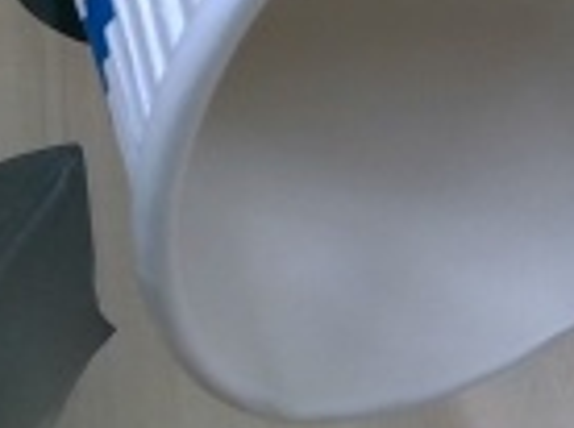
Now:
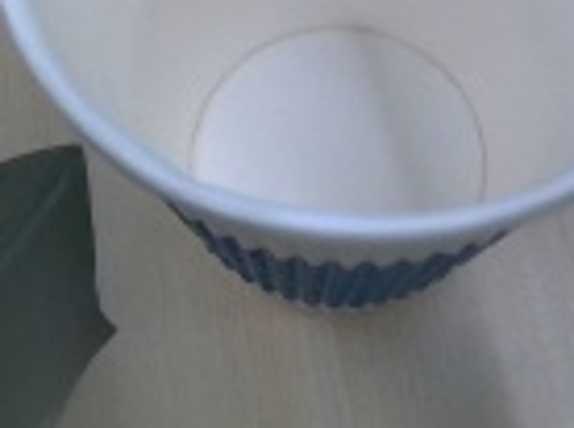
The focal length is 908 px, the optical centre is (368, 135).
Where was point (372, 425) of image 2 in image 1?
out of view
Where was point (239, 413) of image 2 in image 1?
out of view
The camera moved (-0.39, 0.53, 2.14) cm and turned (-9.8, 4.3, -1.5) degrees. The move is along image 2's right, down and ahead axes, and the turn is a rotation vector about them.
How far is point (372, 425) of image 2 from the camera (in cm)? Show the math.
Match in image 1: out of view, so can't triangulate
Depth by eye ≈ 15.9 cm
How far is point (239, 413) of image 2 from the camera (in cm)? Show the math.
Match in image 1: out of view, so can't triangulate
Depth by eye ≈ 15.8 cm
